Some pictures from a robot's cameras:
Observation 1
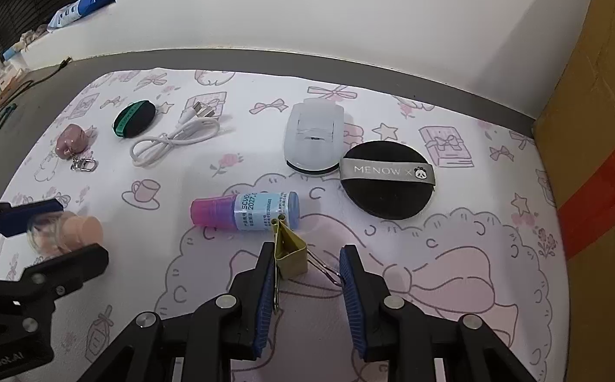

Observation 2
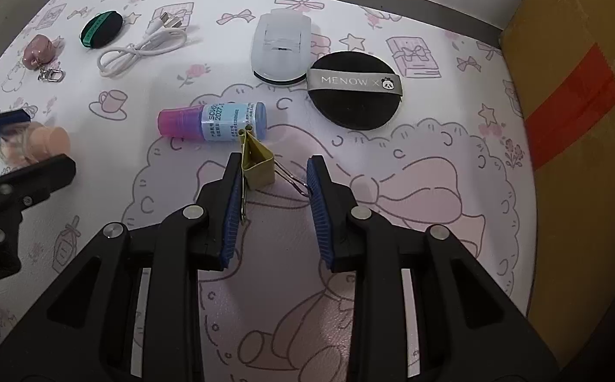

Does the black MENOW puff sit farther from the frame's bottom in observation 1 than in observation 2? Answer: no
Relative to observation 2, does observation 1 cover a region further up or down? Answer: up
